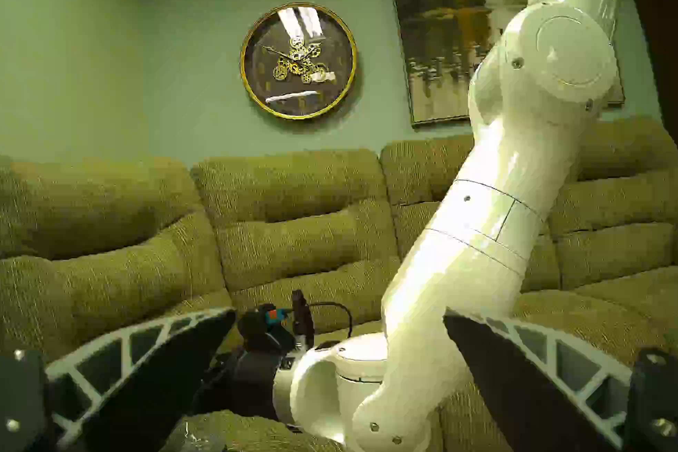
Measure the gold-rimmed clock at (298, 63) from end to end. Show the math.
Physical span ≈ 59.3 cm
Endpoints: (298, 3), (298, 119)
Span in the image = 119 - 3 = 116 px
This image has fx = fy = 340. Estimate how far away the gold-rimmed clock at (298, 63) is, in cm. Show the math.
Depth = focal length * physical span / span in the image = 340 * 59.3 / 116 = 173.8 cm
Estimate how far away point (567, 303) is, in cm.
93.3
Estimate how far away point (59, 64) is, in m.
1.17
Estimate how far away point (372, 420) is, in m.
0.24
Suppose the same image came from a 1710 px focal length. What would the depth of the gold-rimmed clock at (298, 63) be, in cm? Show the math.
Depth = focal length * physical span / span in the image = 1710 * 59.3 / 116 = 874.2 cm
